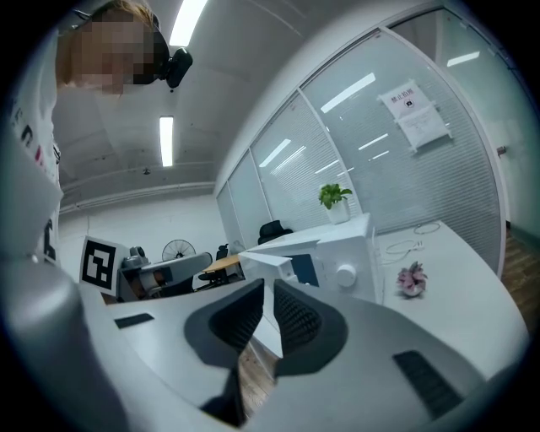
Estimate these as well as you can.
Question: Which one is closer up, pixel <375, 253> or pixel <251, 207>?
Answer: Closer: pixel <375, 253>

Question: Pixel <300, 307> and pixel <351, 228>: which is further from the camera?
Answer: Pixel <351, 228> lies farther out.

Question: Looking at this photo, is pixel <196, 176> or pixel <360, 203> farther from where the picture was taken?
Answer: Pixel <196, 176>, by depth.

